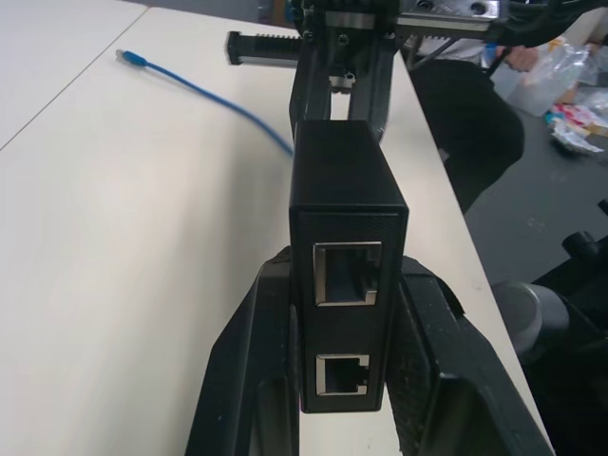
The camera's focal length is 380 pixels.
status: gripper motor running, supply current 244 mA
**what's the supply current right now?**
the supply current is 244 mA.

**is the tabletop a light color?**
yes, the tabletop is white.

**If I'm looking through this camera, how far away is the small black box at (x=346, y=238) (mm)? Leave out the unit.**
67

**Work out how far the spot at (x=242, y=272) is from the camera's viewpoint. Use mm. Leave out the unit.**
248

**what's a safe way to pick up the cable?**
gently, without kinking it

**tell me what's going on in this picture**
a black gripper is holding a black box with two square metal-framed ports over a white table. a blue cable lies on the table behind it. off to the right there's a gray floor with some plastic bags and clutter in the background.

